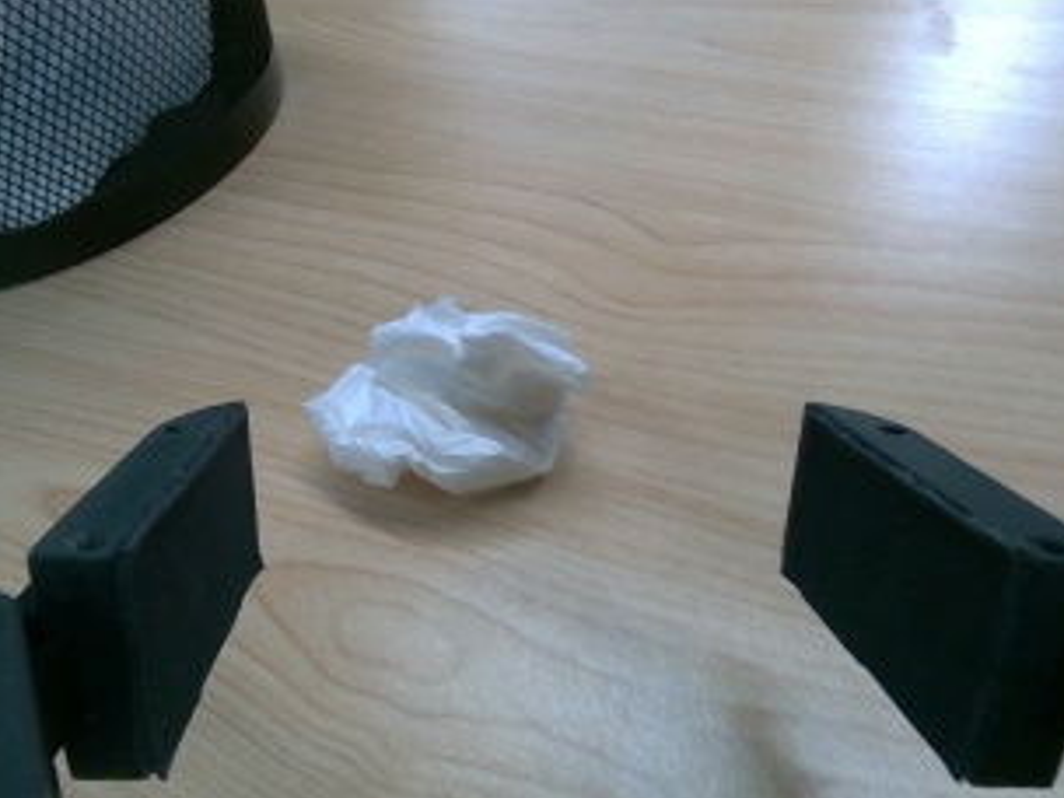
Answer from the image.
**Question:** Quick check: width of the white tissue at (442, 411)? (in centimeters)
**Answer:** Around 4.5cm.

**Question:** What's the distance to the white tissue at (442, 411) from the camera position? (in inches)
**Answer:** Around 5.8in.

